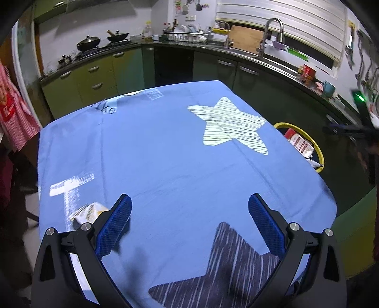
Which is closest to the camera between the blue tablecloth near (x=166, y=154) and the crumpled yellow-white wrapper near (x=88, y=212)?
the crumpled yellow-white wrapper
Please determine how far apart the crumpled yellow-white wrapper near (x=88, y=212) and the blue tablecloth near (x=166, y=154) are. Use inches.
6.6 in
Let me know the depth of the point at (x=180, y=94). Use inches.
16.2 in
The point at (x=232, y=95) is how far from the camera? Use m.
0.438 m
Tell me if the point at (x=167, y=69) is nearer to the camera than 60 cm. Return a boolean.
false
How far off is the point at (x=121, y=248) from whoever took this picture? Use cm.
15.3 cm
